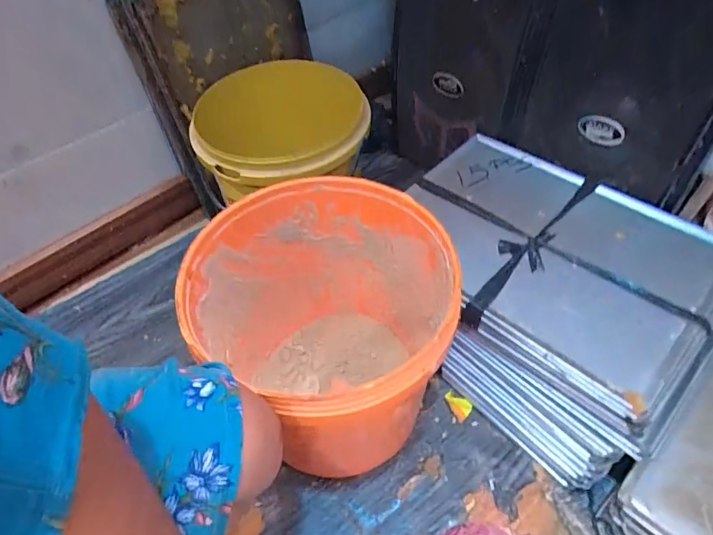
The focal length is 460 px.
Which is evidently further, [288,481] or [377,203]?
[288,481]

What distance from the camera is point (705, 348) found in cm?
61.5

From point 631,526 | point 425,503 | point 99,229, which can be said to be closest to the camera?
point 631,526

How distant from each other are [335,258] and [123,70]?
1.775 feet

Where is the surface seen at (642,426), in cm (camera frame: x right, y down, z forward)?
(34.1, 19.1, 55.8)

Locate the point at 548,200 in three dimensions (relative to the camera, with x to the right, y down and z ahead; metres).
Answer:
(0.301, -0.105, 0.733)

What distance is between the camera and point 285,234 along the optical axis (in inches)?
24.89

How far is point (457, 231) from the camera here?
713 mm

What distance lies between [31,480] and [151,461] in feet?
0.507

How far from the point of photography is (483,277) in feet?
2.148

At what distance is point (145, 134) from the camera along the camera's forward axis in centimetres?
90.7

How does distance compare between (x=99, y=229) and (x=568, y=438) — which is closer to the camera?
(x=568, y=438)

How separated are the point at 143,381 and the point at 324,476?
0.380 m

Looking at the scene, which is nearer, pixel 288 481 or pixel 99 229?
pixel 288 481

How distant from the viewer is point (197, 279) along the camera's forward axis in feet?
1.734

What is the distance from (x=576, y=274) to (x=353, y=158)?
358mm

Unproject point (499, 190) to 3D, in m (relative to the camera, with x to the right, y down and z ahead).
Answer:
(0.239, -0.129, 0.774)

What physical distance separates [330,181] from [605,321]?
0.401m

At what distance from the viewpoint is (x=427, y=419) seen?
0.708m

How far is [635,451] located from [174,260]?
865 mm

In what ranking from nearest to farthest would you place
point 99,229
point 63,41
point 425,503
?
point 425,503
point 63,41
point 99,229

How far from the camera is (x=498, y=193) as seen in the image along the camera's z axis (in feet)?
2.526

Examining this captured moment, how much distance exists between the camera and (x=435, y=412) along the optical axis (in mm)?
709
